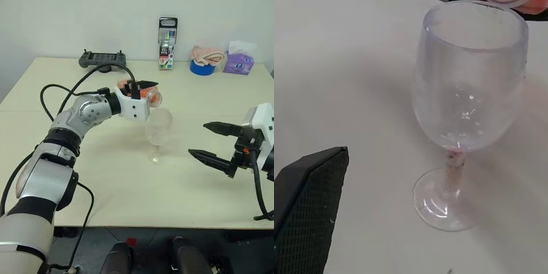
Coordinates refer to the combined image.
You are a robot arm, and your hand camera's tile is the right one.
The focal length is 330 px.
depth reading for the surface at 498,121 (centimetres): 20
camera proximity the surface at 408,272 vs the surface at 412,140: surface at 408,272
lens-to-surface at 512,183 distance (centimetres): 30
range the surface at 498,121 to the surface at 529,268 (centimetres): 13
